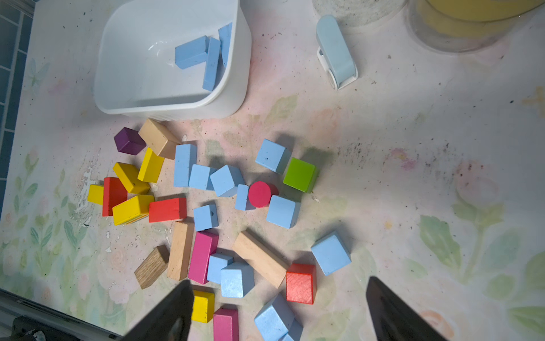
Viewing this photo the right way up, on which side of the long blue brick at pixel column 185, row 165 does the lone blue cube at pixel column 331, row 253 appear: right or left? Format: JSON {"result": "right"}
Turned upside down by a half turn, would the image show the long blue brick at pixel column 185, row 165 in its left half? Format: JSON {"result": "no"}
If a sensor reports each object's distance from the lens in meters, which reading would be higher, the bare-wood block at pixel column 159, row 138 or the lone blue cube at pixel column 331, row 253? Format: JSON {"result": "the bare-wood block"}
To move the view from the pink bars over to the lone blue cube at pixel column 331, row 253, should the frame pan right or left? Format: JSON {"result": "right"}
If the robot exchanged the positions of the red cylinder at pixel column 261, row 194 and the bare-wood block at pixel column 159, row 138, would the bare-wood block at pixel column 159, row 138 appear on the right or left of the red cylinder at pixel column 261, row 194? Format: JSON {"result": "right"}
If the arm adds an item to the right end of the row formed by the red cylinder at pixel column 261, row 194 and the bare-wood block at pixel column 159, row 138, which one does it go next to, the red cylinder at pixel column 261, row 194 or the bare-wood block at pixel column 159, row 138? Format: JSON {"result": "the red cylinder"}
